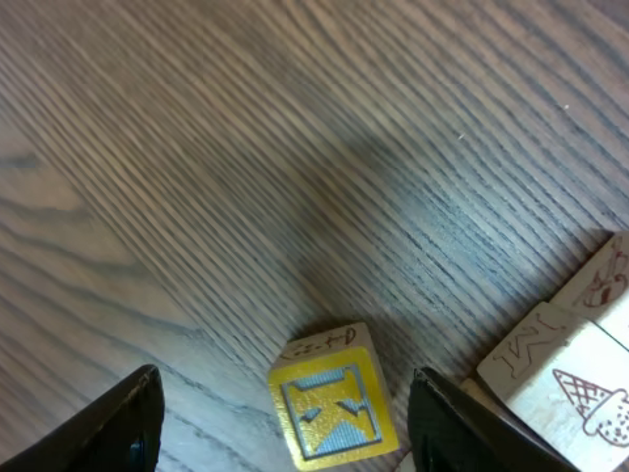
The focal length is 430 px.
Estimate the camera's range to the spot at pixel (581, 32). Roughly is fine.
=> 14 cm.
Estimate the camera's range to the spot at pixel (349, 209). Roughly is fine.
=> 15 cm.
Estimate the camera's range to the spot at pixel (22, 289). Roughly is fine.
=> 16 cm.
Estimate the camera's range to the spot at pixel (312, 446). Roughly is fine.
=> 12 cm.
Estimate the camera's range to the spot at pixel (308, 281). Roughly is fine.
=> 15 cm.
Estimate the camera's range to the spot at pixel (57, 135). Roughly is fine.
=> 16 cm.
